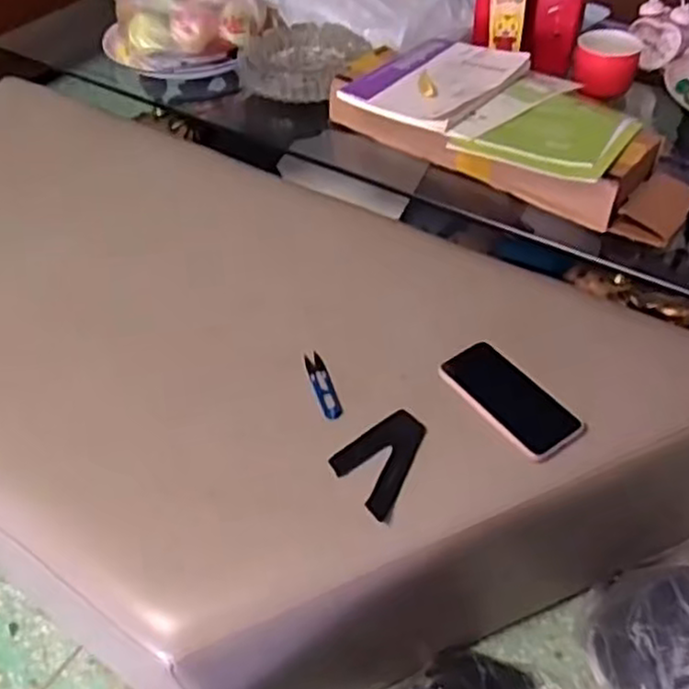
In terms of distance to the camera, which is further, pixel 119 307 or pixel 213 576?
pixel 119 307

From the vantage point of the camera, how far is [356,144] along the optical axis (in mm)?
1192

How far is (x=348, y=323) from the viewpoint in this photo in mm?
908

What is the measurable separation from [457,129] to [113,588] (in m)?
0.711

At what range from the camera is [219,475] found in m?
0.768

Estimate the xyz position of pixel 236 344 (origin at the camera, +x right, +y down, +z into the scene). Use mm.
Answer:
(-135, 0, 908)

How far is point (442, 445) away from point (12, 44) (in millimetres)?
1296

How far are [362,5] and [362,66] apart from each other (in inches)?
8.86

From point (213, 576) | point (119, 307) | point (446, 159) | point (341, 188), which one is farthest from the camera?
point (341, 188)

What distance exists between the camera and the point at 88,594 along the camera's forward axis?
2.263 feet

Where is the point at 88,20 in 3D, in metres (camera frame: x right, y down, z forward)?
(-0.525, -0.663, 1.483)

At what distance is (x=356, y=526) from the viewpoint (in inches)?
27.64

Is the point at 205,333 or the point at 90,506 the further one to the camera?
the point at 205,333

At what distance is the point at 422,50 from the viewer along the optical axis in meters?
1.182

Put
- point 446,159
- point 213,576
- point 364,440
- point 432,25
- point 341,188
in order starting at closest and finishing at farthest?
point 213,576 → point 364,440 → point 446,159 → point 432,25 → point 341,188

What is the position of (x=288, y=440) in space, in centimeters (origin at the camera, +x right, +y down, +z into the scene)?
(-6.0, 10.4, 78.4)

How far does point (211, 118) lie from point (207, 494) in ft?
2.704

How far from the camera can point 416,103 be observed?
3.377ft

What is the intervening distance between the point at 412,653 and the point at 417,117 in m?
0.706

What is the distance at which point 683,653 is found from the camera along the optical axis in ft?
2.711

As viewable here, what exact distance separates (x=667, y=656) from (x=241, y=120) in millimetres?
1042

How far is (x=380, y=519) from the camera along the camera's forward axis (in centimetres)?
71.0
